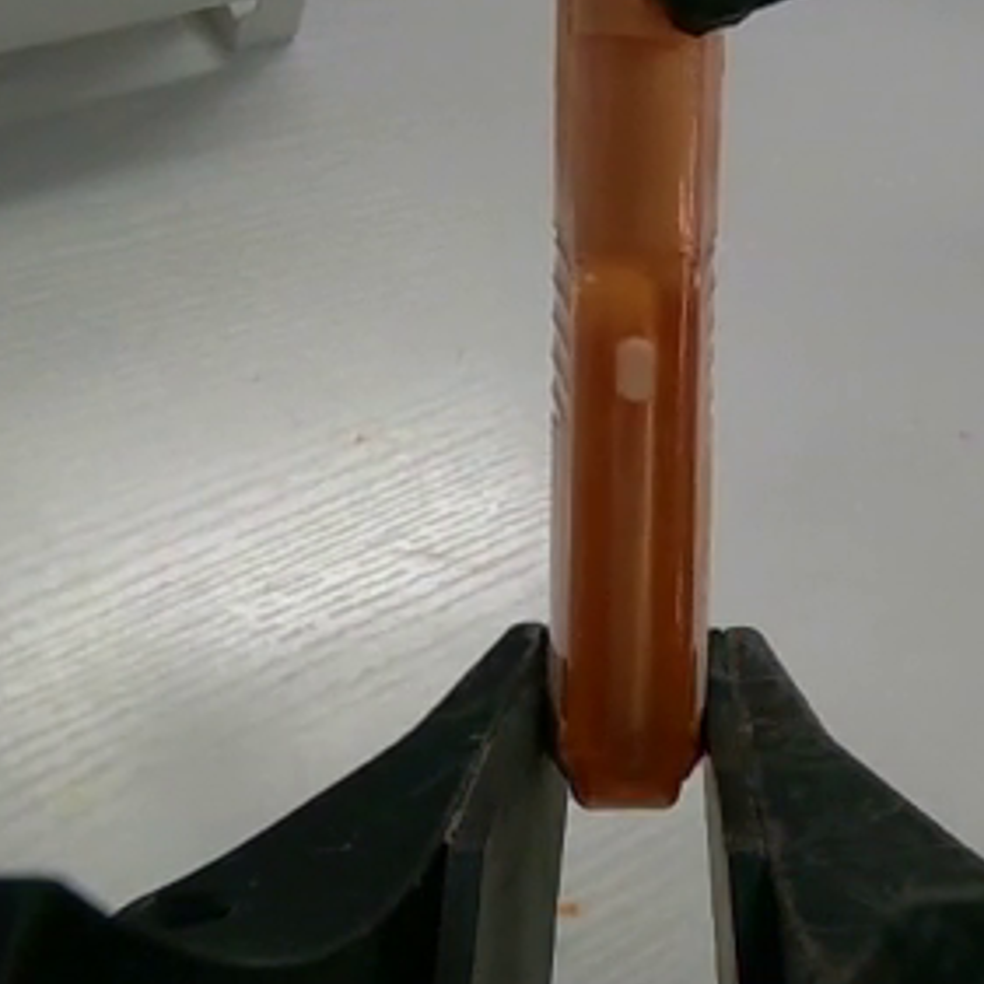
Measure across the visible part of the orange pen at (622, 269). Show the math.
Physical span ≈ 1.3 cm
Edges: (559, 269), (710, 270)
Span in pixels = √((710 - 559)² + (270 - 269)²) = 151 px
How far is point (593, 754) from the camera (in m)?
0.114
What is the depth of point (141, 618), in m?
0.280
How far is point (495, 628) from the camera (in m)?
0.311
